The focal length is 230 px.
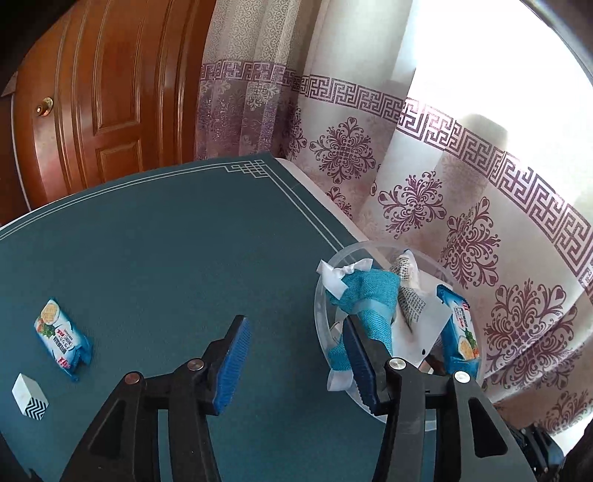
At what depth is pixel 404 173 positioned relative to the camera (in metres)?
0.256

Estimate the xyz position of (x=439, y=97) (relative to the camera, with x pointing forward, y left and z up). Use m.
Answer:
(0.181, -0.170, 0.196)

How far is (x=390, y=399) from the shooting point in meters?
0.062

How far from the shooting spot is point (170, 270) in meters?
0.219

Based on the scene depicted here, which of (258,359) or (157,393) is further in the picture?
(258,359)

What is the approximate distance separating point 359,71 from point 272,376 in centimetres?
46.6

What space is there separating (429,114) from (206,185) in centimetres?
34.1

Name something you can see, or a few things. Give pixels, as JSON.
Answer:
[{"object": "cracker pack", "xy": [60, 339]}]

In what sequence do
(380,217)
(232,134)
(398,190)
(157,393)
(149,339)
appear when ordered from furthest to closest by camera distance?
(232,134) > (380,217) > (398,190) > (149,339) > (157,393)

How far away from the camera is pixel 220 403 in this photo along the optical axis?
0.064m

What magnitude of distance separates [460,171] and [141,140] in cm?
95.4

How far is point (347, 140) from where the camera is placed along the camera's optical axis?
0.398m

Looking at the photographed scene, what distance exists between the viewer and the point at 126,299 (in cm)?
18.2

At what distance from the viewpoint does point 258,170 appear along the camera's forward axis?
1.323ft

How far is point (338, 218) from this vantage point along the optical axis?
0.353m

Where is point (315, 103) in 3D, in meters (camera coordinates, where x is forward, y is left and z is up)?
(0.346, -0.032, 0.288)

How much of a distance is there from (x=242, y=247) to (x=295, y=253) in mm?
65

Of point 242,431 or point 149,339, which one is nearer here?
point 242,431
